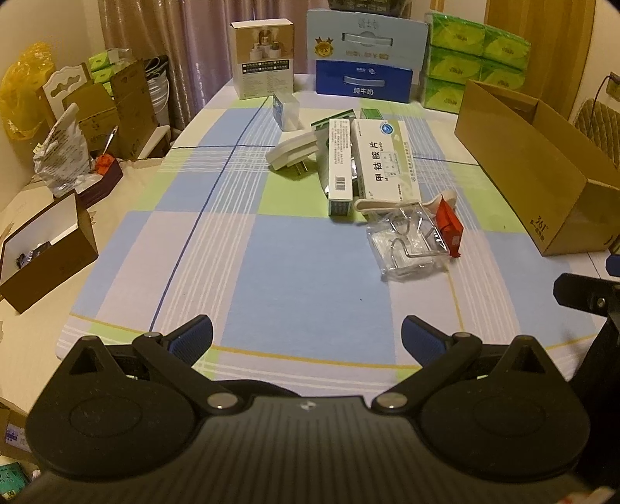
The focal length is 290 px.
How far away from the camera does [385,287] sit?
272mm

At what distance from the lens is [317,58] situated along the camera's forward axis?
555 mm

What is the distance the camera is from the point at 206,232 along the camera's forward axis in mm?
321

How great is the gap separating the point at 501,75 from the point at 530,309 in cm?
57.3

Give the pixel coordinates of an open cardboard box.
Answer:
(534, 170)

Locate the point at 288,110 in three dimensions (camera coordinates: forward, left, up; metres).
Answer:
(0.459, 0.033, 0.237)

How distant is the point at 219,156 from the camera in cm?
43.7

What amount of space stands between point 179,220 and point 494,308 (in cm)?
37.5

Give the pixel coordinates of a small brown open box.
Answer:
[46,252]

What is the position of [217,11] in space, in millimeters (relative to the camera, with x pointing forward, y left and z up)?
(1126, 492, 1285)

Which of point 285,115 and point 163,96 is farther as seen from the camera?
point 163,96

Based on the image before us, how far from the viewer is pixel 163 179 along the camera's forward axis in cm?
39.9

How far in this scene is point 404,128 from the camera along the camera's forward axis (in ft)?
1.10

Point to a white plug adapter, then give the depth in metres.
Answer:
(293, 153), 0.365 metres

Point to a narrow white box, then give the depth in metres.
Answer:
(339, 166), 0.321 metres

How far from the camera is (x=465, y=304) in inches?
10.03

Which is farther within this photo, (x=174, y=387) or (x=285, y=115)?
(x=285, y=115)

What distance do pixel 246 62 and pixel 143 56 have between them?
4.572 ft

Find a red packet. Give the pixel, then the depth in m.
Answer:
(450, 228), 0.270 m

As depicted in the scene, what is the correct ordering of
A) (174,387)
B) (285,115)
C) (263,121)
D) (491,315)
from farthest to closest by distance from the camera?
(263,121)
(285,115)
(491,315)
(174,387)

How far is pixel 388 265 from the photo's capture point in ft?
0.93

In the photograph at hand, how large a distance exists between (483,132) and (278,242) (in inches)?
15.80

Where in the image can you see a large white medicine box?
(385, 159)
